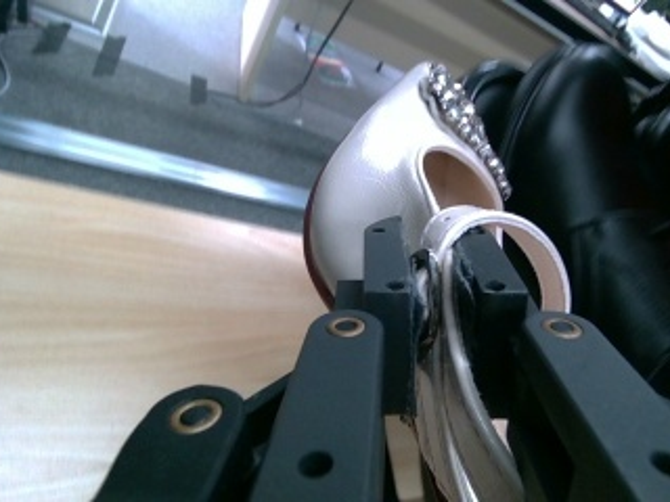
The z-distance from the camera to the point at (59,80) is 49.6 in.
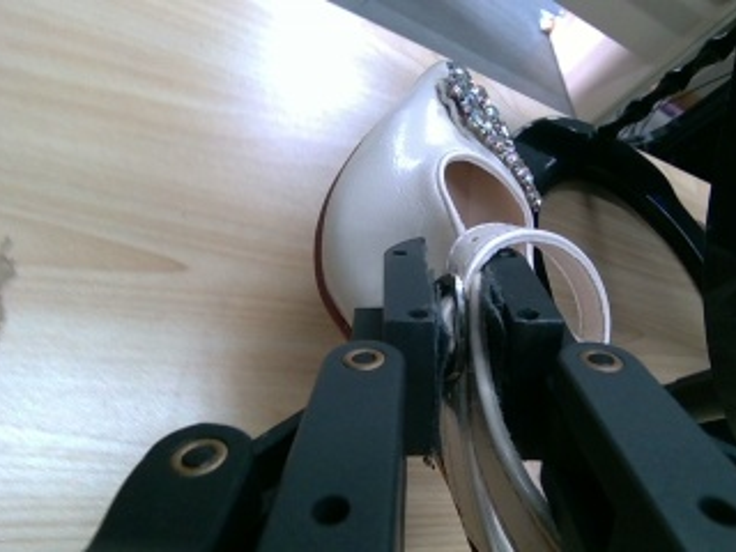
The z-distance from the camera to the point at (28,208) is 6.6 in.
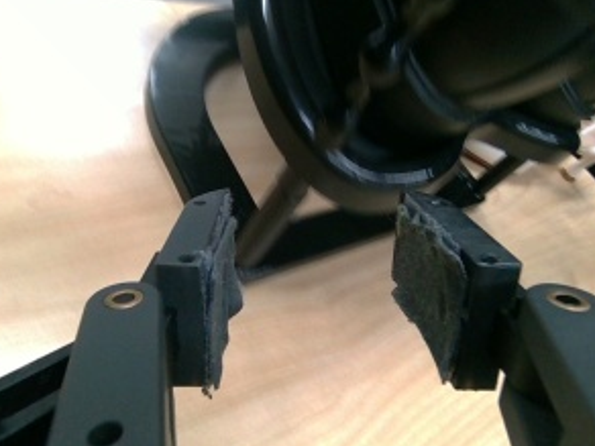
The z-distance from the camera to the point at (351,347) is 10.2 in.
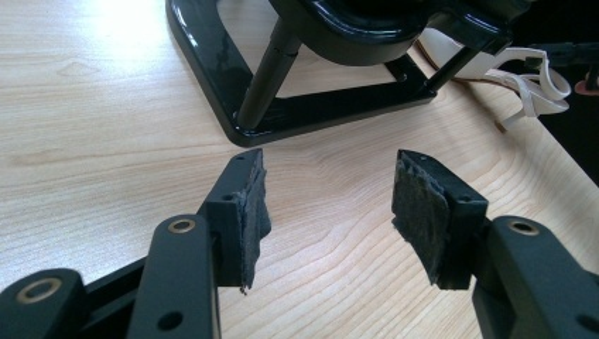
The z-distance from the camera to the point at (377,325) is 7.3 in.
